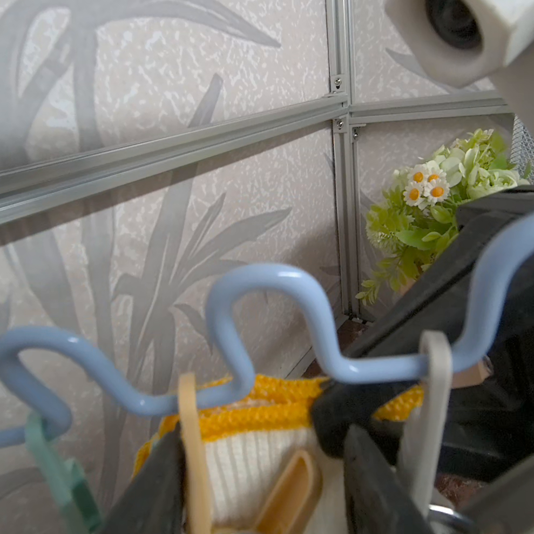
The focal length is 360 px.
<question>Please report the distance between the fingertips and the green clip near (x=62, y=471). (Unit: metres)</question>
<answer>about 0.048 m</answer>
